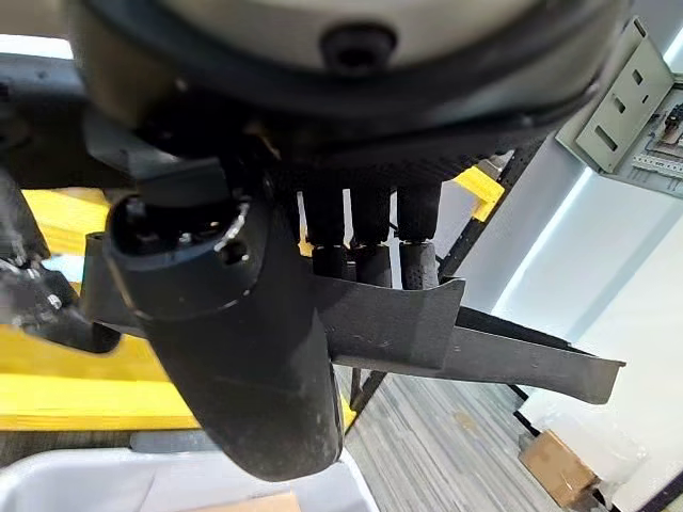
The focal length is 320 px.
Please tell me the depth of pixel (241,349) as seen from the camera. about 7 cm
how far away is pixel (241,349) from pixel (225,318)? about 1 cm
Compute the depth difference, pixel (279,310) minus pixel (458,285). about -3 cm
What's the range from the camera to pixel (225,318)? about 6 cm
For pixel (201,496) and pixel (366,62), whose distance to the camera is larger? pixel (201,496)
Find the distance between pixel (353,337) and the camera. about 9 cm
